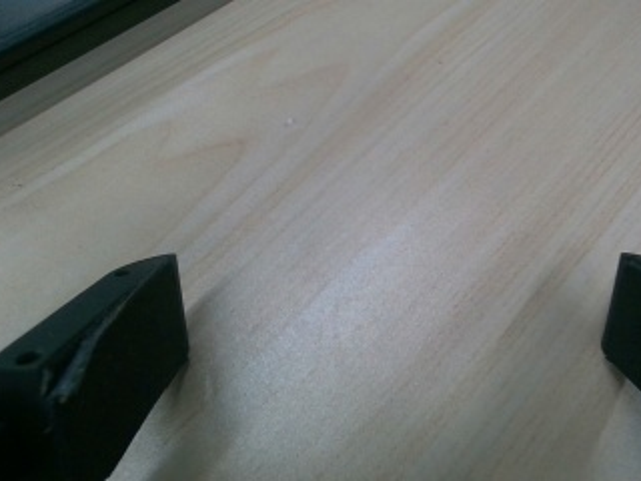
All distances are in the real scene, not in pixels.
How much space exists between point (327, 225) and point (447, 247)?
3.4cm

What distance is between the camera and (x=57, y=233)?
131mm

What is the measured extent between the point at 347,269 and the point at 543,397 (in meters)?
0.057

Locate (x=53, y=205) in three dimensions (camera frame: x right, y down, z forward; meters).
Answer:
(-0.080, -0.011, 0.136)

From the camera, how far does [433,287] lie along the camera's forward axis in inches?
4.43

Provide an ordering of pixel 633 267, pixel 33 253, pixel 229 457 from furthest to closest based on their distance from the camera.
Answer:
1. pixel 33 253
2. pixel 229 457
3. pixel 633 267

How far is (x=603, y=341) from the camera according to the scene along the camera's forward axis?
0.093 meters

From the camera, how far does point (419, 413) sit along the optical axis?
0.098m

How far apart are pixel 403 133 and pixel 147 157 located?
82 mm

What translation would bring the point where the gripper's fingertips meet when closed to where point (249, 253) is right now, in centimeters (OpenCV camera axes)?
(-3.7, -0.4, 1.0)

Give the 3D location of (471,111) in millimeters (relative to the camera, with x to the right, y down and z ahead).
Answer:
(50, -43, 141)

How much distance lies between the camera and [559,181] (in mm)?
126

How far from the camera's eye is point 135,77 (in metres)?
0.160

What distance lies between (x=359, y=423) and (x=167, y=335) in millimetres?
47

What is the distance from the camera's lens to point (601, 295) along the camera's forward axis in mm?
107

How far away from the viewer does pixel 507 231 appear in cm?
11.9

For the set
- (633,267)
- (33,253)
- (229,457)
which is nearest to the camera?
(633,267)

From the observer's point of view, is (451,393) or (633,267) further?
(451,393)

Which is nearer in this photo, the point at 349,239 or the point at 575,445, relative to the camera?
the point at 575,445

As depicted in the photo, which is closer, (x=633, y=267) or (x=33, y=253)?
(x=633, y=267)

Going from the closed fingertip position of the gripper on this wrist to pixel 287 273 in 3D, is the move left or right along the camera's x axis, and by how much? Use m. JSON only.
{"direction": "left", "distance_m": 0.026}

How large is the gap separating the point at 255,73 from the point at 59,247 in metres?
0.085

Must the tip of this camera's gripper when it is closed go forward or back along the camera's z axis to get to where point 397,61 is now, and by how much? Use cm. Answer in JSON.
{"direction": "forward", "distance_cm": 4.3}

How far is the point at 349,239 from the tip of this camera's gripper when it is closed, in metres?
0.015

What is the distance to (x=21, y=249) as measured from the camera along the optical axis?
0.423ft

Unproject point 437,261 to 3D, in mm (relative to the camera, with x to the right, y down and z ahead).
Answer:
(32, 6, 116)

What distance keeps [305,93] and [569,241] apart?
97 millimetres
